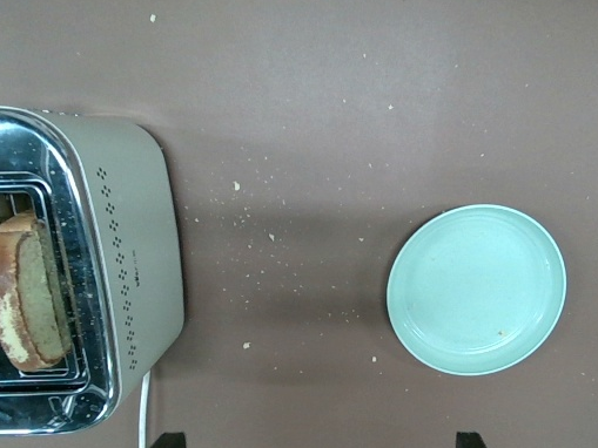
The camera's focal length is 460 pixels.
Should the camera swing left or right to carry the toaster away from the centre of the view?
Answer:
Right.
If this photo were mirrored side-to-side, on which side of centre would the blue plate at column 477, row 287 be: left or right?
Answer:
Left.
